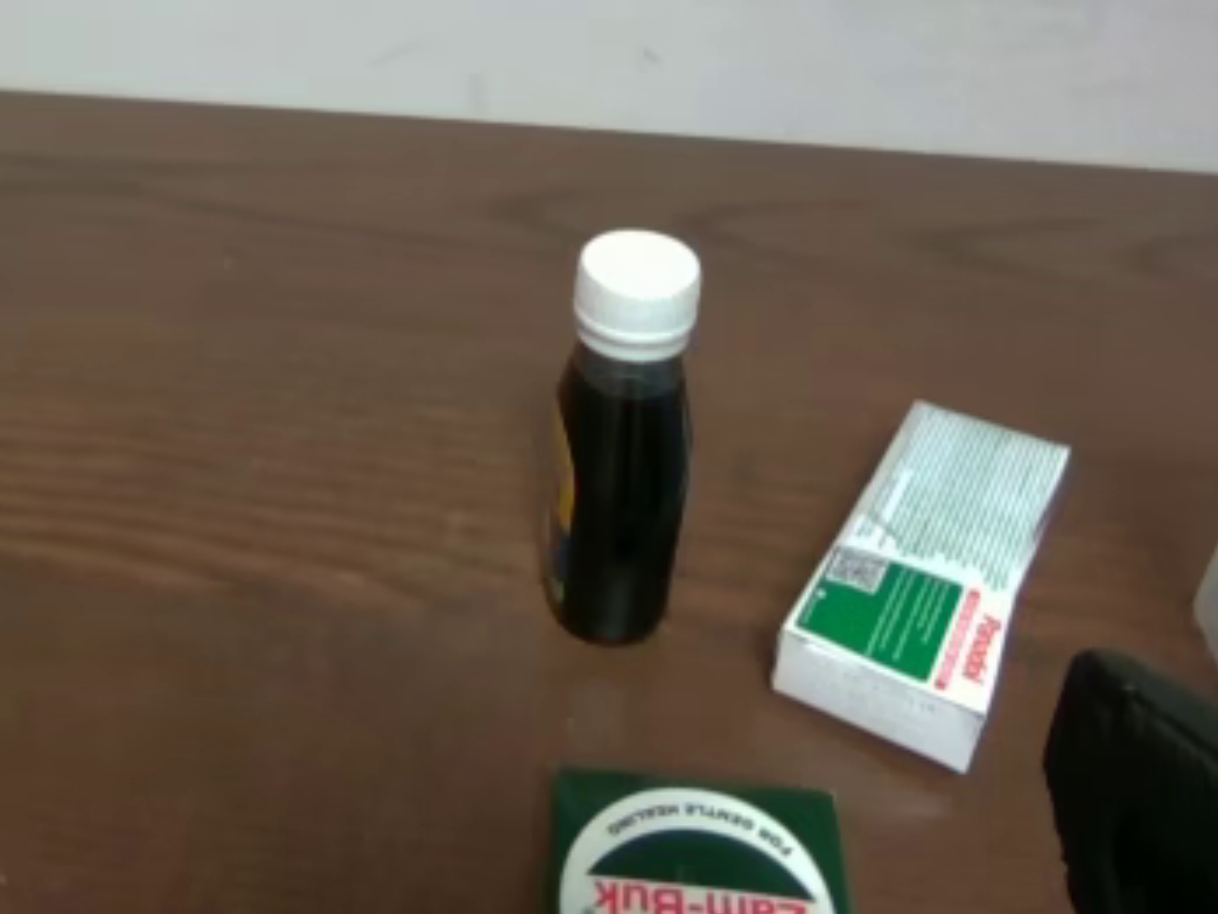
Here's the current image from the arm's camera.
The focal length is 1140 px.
Suppose another picture is butted against this photo's right edge. Is the white-and-green box @ (890, 639) nearer that shared border than the opposite edge? -> yes
Measured horizontally, which side edge of the photo is a longer distance from the white-and-green box @ (890, 639): left or right? -> left
